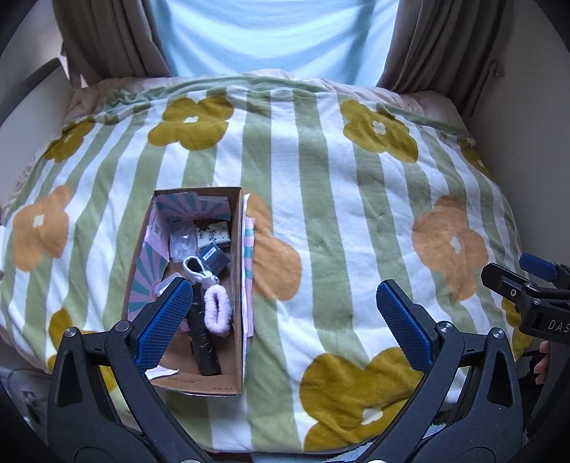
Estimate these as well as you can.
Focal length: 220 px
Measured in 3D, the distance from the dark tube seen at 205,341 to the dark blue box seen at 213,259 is 140 millimeters.
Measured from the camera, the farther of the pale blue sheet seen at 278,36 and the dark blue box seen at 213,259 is the pale blue sheet.
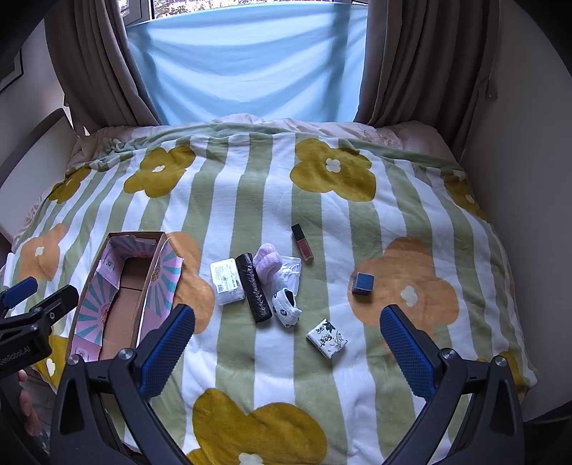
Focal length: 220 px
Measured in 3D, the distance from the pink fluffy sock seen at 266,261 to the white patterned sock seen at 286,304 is 89 millimeters.
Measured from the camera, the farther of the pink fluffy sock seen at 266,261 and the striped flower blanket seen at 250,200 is the striped flower blanket.
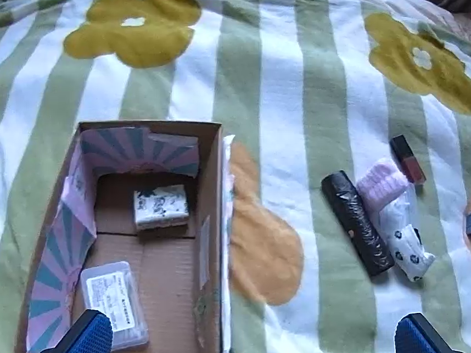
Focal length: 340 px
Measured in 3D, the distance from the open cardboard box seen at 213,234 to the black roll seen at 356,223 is 210 millimeters.
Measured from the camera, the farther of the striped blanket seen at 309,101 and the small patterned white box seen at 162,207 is the striped blanket.
